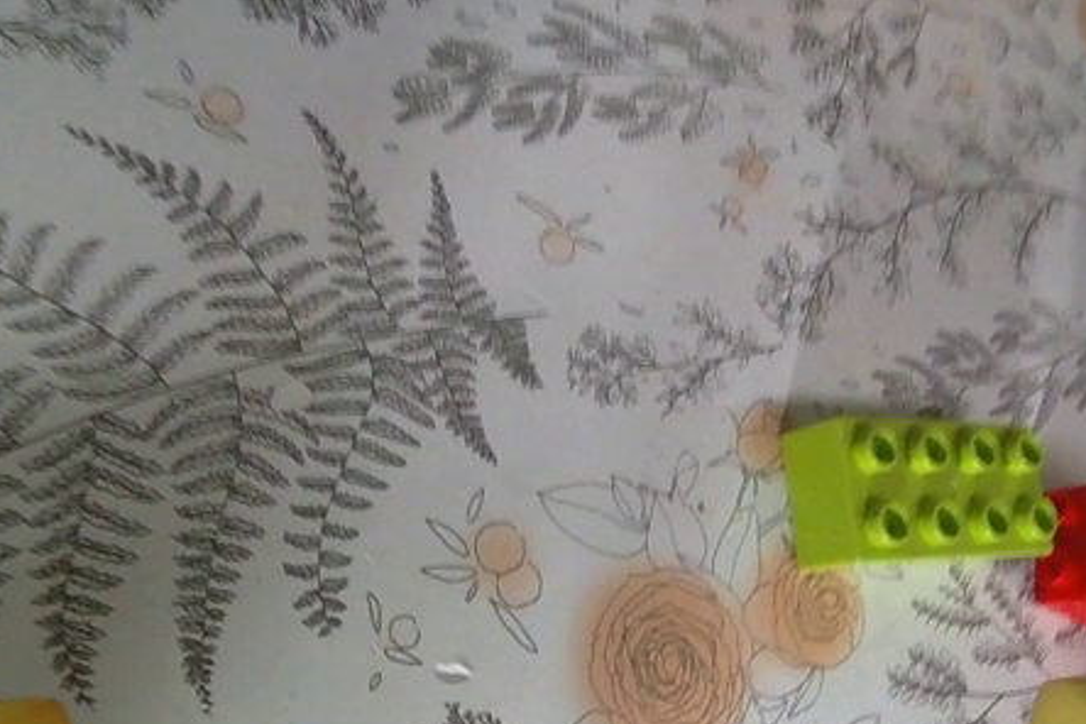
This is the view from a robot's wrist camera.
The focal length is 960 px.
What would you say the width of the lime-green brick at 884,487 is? 3 centimeters
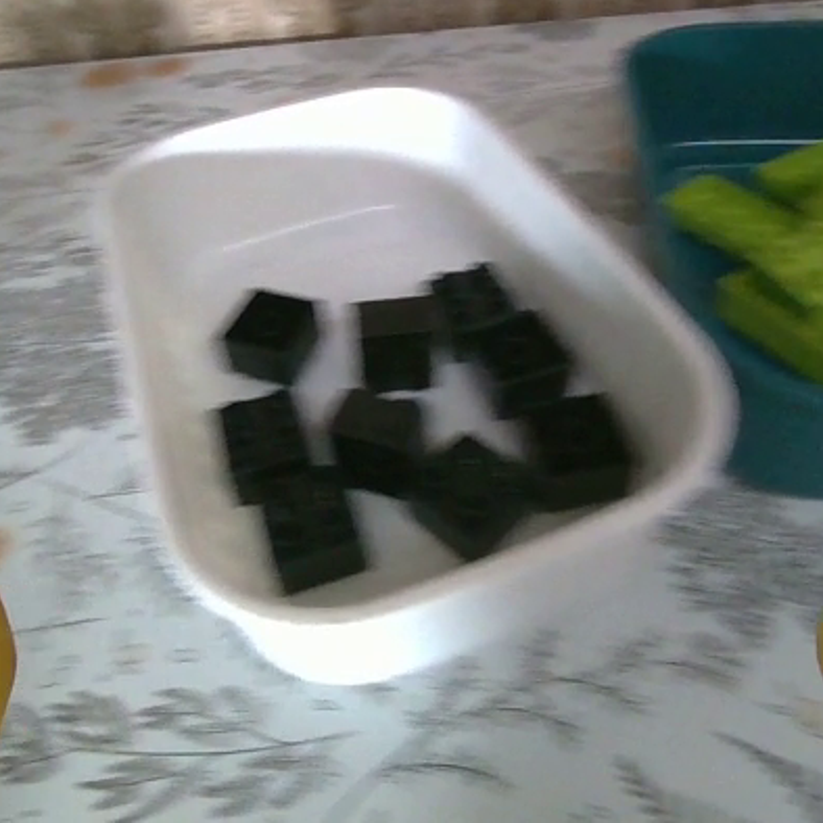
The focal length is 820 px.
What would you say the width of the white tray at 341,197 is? 16 centimeters
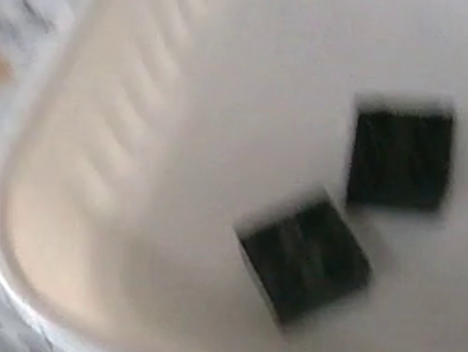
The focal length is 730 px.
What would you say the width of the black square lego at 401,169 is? 3 centimeters
